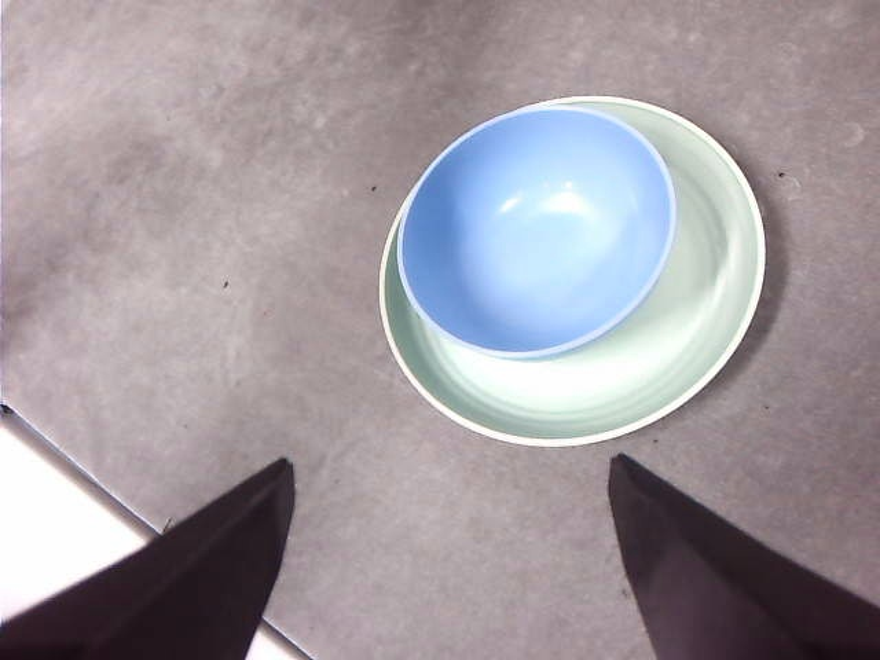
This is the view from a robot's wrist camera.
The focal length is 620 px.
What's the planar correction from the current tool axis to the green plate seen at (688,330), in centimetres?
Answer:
11.9 cm right, 4.3 cm down
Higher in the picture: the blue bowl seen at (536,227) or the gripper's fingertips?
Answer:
the blue bowl seen at (536,227)
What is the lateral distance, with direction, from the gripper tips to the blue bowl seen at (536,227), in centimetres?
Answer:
5.1 cm right
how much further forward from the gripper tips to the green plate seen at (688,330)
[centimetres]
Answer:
18.8 cm
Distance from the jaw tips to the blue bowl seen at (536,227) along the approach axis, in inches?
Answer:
10.3 in
